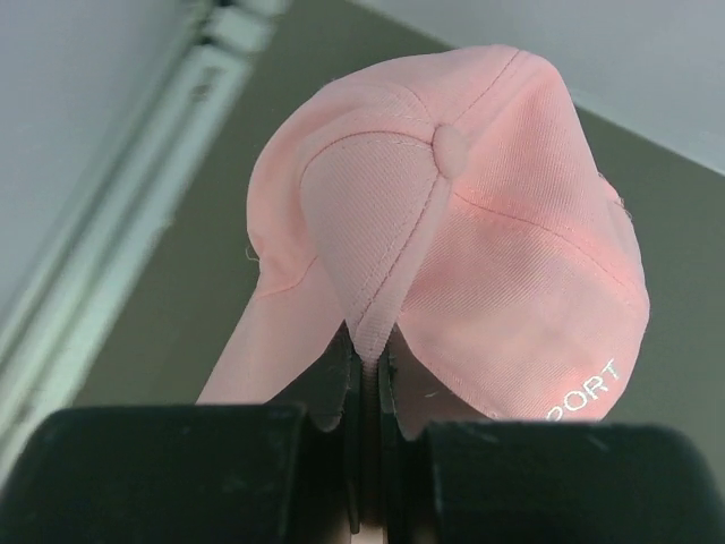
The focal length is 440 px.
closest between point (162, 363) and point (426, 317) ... point (426, 317)
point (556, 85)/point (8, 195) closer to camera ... point (556, 85)
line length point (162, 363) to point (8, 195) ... 127 mm
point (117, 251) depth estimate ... 260 mm
